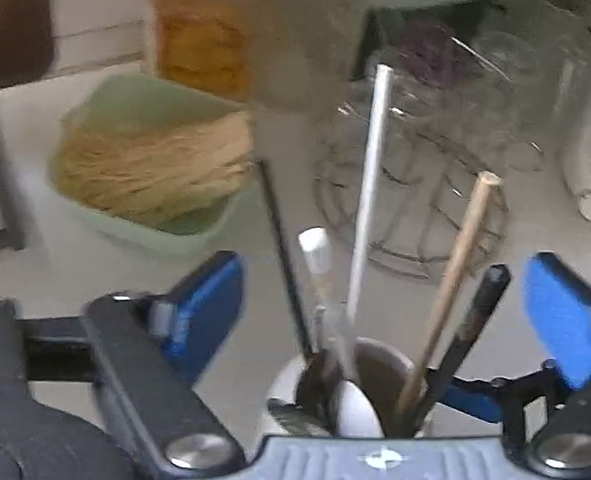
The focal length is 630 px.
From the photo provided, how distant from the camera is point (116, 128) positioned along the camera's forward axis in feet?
1.53

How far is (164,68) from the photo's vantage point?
19.48 inches

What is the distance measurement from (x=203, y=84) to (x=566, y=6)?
12.72 inches

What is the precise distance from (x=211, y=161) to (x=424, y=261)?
189mm

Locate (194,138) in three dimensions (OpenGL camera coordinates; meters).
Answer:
(-0.071, 0.069, -0.436)

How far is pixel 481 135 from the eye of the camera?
1.685 ft

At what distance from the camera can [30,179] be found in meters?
0.49

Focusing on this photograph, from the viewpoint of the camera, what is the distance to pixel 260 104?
576 mm

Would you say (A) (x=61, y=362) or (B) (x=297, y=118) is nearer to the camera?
(A) (x=61, y=362)

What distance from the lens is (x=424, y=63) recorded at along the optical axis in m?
0.44

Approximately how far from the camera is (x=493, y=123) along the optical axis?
50.5 cm

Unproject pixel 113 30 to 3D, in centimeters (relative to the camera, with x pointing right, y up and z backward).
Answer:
(-17.2, 18.5, -54.4)

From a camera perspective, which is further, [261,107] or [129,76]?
[261,107]

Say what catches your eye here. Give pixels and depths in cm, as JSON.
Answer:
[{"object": "red-lidded jar", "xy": [203, 2], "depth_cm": 44.2}]

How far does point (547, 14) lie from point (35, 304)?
47.9 cm

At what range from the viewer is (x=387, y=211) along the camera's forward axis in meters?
0.53

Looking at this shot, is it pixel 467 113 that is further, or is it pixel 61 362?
pixel 467 113

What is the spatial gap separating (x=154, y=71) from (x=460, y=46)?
0.820 feet
